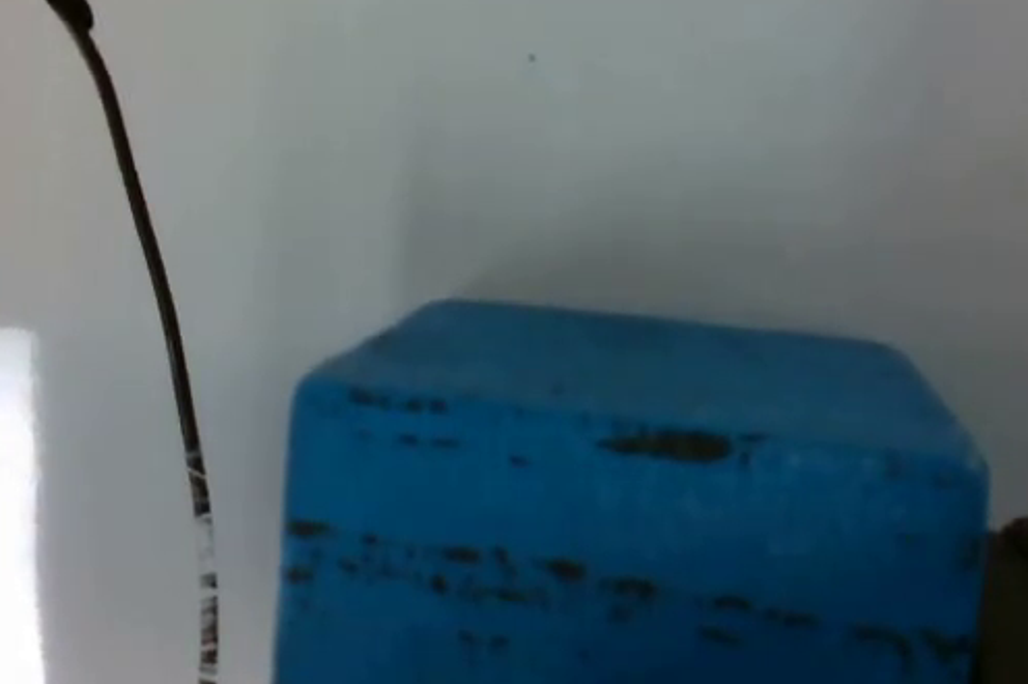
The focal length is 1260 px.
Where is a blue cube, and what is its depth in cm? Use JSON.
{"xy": [616, 548], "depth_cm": 9.4}
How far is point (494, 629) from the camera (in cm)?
9.6
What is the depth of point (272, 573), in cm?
15.4
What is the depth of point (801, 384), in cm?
11.0
